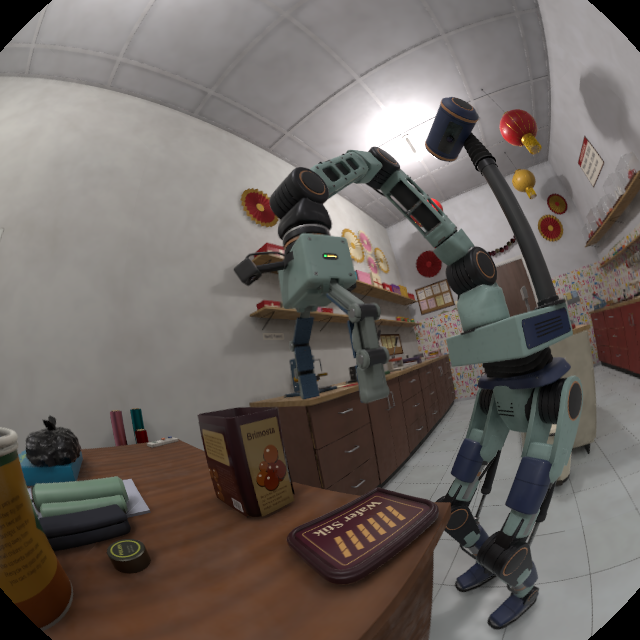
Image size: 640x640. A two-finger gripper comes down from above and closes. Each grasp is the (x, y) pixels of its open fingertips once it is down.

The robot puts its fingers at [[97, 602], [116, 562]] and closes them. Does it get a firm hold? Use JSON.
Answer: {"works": false, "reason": "finger_hits_object"}

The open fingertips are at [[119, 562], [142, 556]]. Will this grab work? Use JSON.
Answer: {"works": false, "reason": "too_narrow"}

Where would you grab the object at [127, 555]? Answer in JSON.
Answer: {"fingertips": [[105, 566], [156, 552]]}

